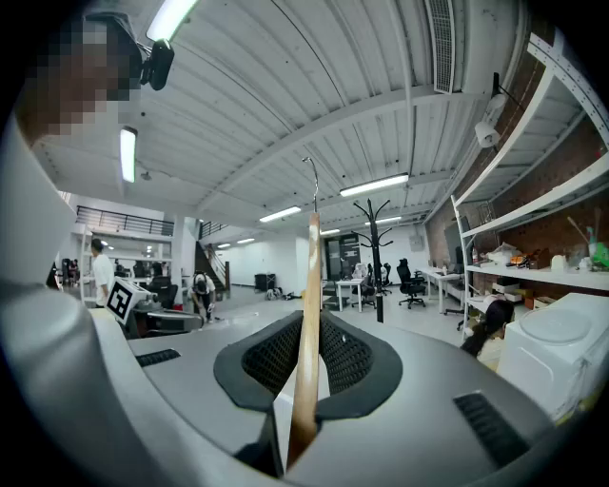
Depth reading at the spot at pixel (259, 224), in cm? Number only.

495

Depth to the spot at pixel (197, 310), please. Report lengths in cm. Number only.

274

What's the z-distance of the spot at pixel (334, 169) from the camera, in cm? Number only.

244

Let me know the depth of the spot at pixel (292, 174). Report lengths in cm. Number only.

253

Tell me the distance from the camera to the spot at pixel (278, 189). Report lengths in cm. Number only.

305

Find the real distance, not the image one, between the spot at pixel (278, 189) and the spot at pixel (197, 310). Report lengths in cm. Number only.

345

